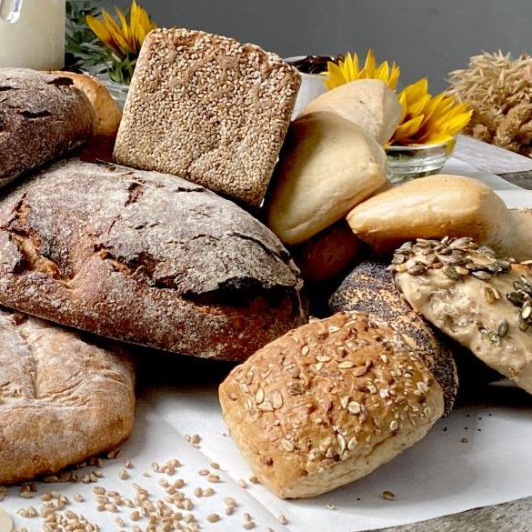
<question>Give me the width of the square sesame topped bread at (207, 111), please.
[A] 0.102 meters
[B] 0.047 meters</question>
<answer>[A] 0.102 meters</answer>
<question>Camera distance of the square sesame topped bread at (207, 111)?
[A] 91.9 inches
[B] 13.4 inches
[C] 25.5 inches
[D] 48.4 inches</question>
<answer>[D] 48.4 inches</answer>
